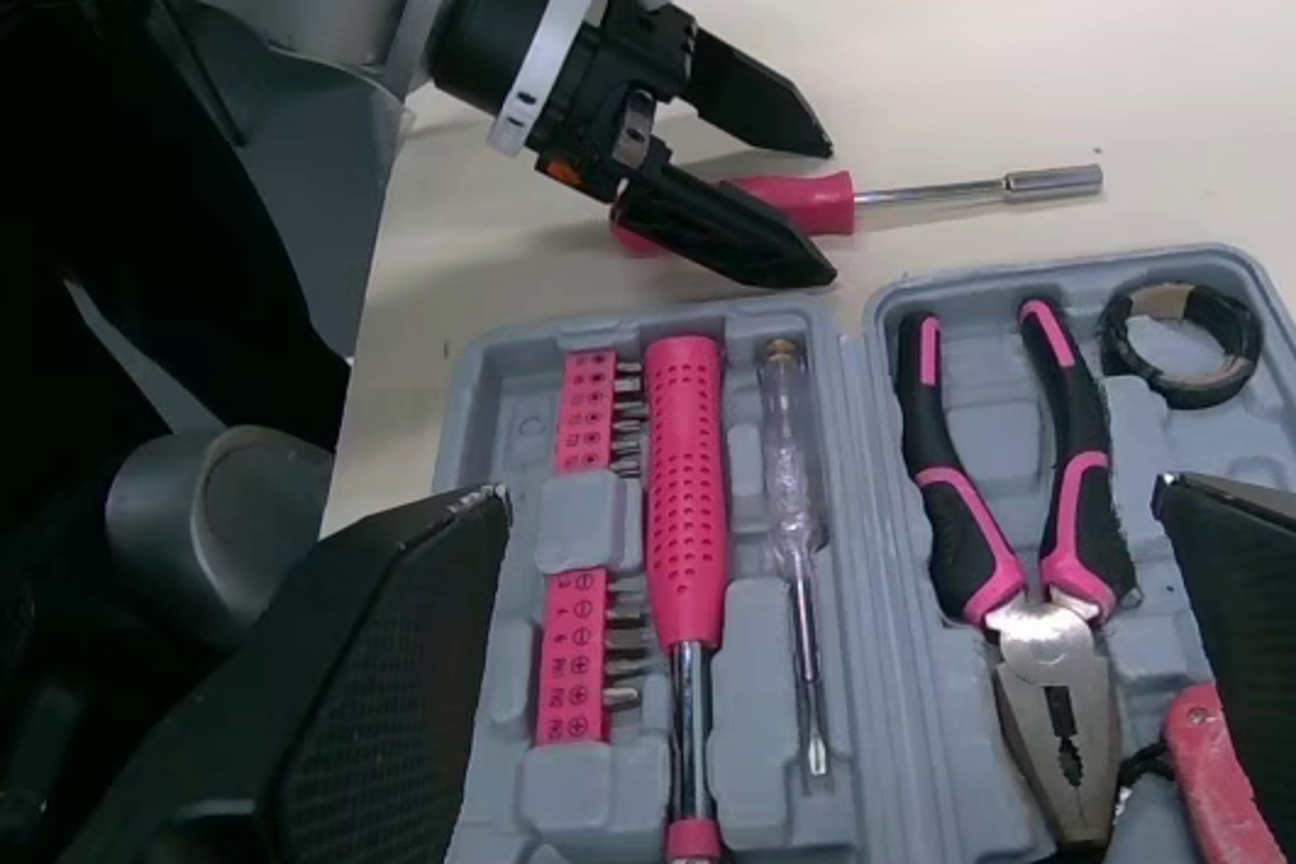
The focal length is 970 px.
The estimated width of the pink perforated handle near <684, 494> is 21 millimetres.
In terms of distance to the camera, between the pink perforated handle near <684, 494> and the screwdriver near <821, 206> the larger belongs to the screwdriver.
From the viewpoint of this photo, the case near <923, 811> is 209 millimetres away.
